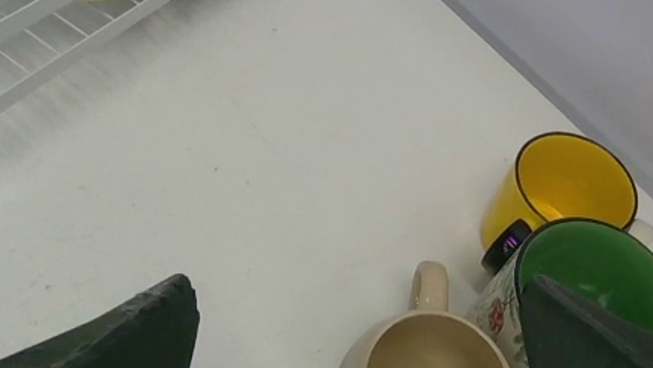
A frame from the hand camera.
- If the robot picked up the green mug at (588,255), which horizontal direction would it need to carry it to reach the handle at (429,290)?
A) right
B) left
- B) left
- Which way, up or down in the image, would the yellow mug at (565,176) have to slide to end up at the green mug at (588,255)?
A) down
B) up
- A) down
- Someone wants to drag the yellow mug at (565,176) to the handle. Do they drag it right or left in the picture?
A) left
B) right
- A) left
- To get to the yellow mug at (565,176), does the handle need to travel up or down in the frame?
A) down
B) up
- B) up
